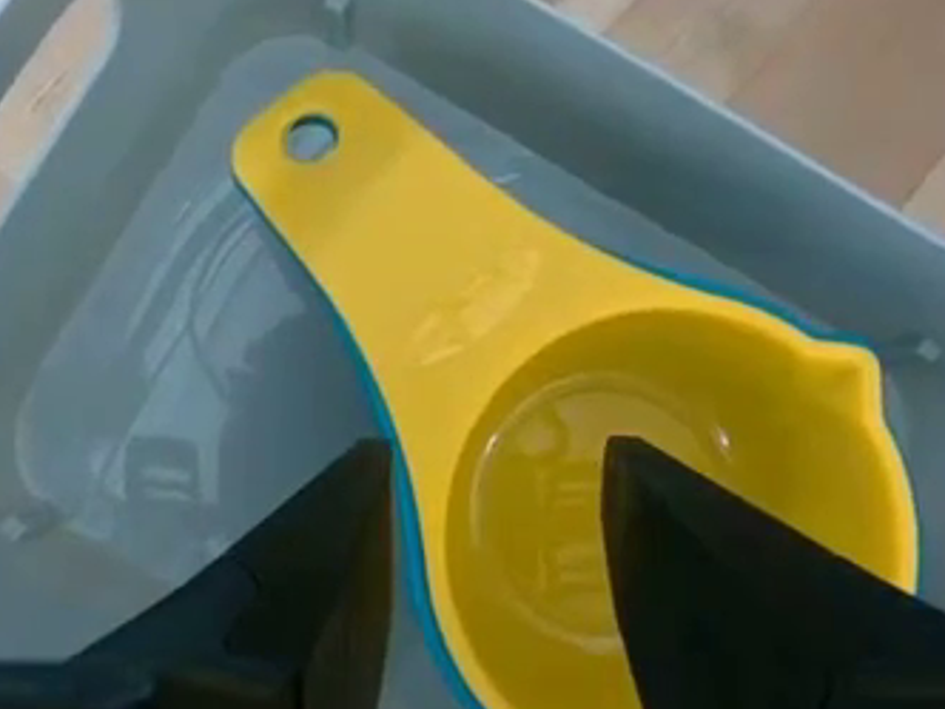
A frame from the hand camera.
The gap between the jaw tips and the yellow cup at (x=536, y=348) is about 4.3cm.
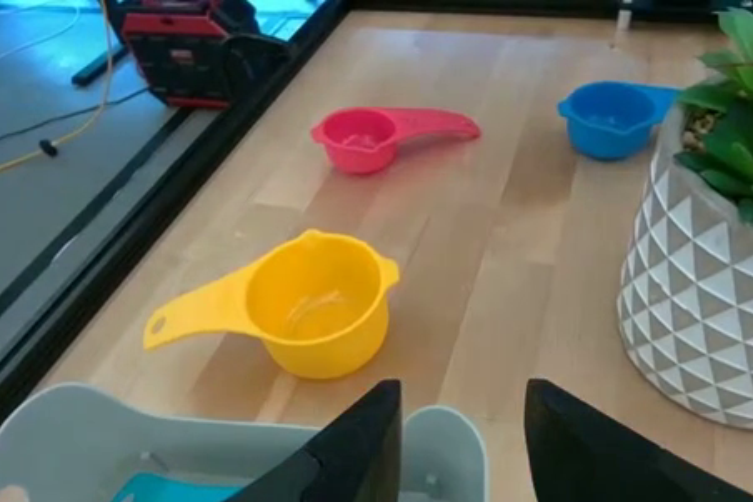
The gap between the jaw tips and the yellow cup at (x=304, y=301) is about 24.0cm.
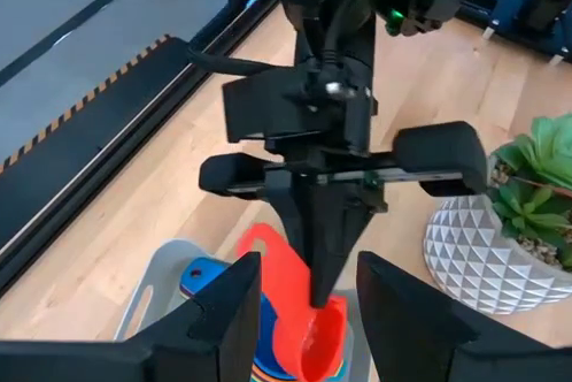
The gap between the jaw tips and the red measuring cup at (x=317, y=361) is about 18.3cm.
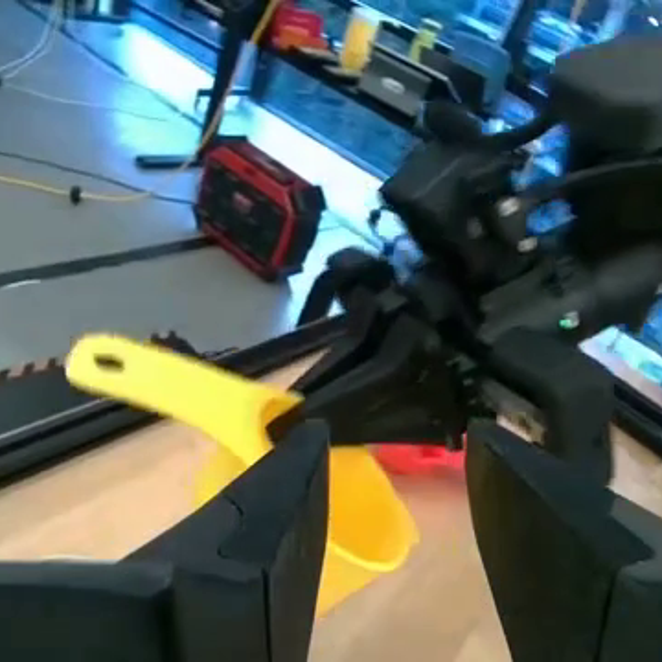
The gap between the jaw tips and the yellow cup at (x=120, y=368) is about 13.6cm.
